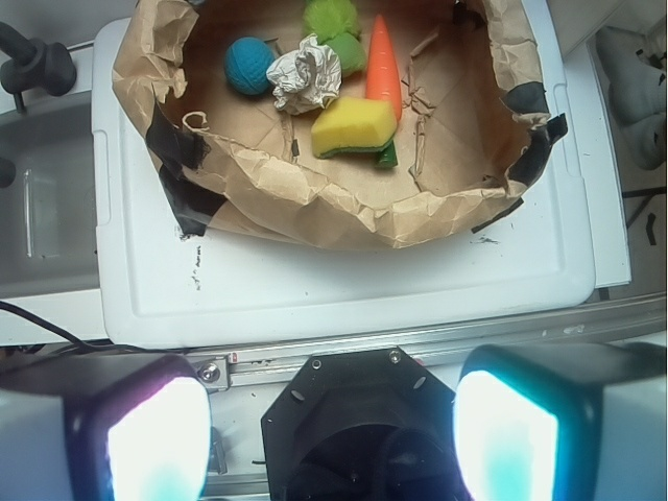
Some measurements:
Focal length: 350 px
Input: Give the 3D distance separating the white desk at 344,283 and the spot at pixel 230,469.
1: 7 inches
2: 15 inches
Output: 1
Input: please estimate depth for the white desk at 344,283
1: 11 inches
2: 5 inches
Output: 1
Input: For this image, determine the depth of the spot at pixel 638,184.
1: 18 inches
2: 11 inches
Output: 2
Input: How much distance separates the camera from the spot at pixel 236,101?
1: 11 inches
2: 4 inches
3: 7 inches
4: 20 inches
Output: 1
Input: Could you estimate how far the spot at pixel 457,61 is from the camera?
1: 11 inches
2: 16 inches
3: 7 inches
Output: 1
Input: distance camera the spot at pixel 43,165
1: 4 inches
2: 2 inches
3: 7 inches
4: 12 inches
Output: 4
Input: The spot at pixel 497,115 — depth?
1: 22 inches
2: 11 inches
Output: 2
